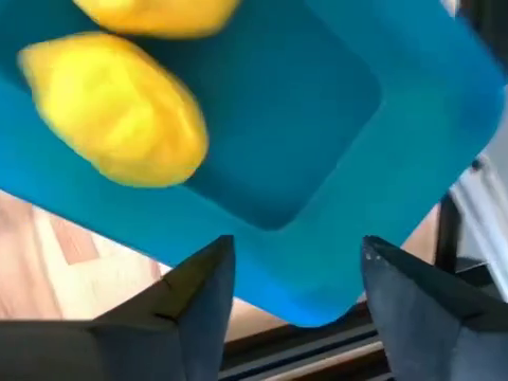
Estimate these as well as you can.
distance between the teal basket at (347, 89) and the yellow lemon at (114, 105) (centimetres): 12.0
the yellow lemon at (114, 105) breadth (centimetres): 4.1
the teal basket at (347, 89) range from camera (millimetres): 185
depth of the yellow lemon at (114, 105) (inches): 4.5
